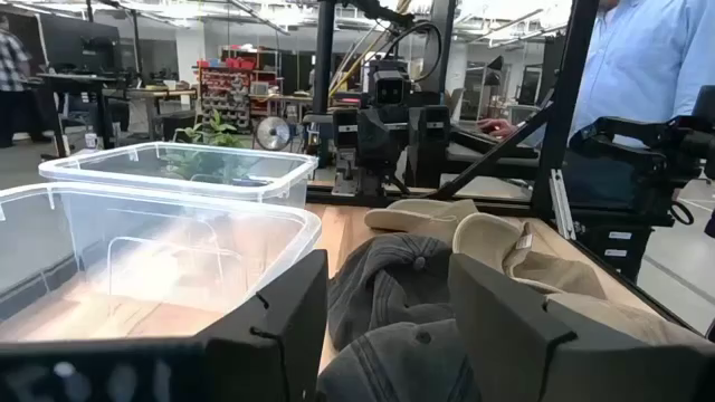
Estimate the vertical offset, in the gripper's frame, from the end-effector axis to the dark grey cap at pixel (390, 293). Answer in centimetres.
down by 14.4
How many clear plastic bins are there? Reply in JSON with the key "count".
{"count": 2}
Need depth of the dark grey cap at pixel (390, 293) from the camera. Answer in centimetres. Just the number.
34.9
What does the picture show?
A robot gripper is over a wooden table holding grey and tan caps beside clear plastic containers, with robot equipment, people and a workshop behind.
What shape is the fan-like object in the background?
It is round.
